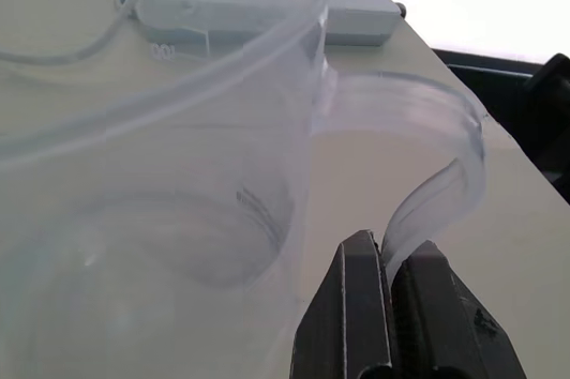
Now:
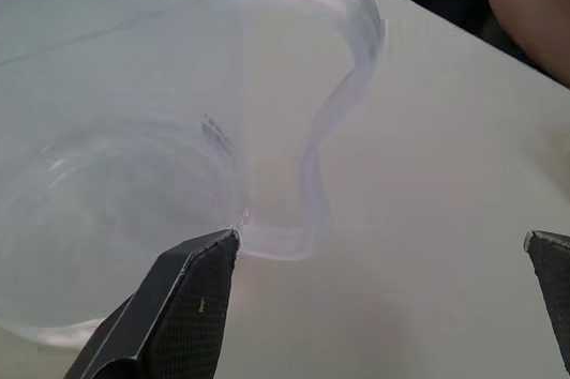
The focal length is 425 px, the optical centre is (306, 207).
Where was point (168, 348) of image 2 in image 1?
on the gripper
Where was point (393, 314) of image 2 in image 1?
out of view
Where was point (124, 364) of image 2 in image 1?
on the gripper
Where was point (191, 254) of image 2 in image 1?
on the gripper
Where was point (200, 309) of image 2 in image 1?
on the gripper
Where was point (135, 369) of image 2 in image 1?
on the gripper
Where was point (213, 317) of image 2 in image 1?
on the gripper
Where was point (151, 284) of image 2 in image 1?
on the gripper
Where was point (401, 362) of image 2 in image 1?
out of view
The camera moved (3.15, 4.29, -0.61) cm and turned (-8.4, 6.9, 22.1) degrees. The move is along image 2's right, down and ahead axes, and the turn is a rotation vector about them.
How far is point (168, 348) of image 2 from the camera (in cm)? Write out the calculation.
In image 1: it moves with the camera, so can't triangulate
Depth by eye ~ 6.3 cm
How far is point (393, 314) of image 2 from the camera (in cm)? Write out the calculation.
In image 1: out of view, so can't triangulate
Depth by eye ~ 12.8 cm
